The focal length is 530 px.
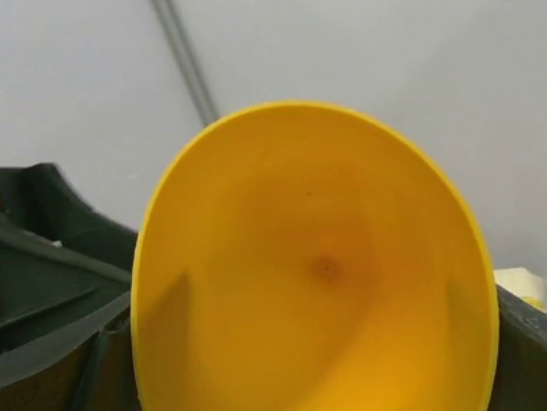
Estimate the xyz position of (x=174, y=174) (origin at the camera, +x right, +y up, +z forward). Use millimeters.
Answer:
(-20, 6, 111)

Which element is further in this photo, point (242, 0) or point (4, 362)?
point (242, 0)

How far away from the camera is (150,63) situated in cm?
92.2

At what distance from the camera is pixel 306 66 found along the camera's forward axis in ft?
2.69

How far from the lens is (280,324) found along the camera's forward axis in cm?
14.6

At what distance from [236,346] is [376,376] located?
0.121 feet

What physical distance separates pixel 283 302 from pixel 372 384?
0.03m

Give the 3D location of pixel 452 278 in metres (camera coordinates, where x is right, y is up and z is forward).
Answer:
(0.040, -0.016, 0.115)

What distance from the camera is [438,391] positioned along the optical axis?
114mm

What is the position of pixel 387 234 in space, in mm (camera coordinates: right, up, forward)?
(29, -8, 135)

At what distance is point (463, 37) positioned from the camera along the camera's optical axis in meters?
0.65

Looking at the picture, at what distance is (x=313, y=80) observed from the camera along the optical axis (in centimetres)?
82.9

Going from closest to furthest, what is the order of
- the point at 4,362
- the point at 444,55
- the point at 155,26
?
1. the point at 4,362
2. the point at 444,55
3. the point at 155,26

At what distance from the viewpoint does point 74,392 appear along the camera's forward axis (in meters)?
0.09

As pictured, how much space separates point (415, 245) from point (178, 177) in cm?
5.8

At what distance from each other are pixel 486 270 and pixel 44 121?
80.6 centimetres

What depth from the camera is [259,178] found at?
5.10 inches

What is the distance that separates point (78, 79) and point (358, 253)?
2.571ft

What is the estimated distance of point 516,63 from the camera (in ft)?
2.04

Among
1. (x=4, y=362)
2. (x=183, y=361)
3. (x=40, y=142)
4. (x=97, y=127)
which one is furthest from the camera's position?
(x=97, y=127)

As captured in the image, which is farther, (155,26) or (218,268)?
(155,26)

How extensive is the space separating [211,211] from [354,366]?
5.5 centimetres

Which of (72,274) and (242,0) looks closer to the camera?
(72,274)
